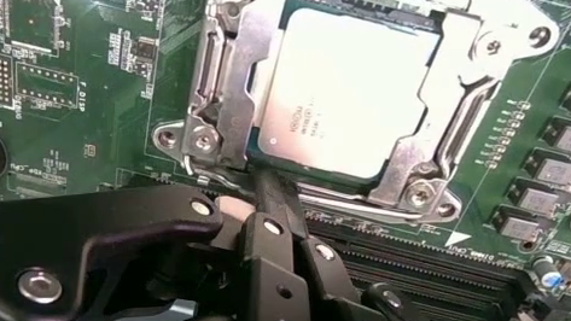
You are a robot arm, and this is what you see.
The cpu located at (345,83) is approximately 45 mm in width.
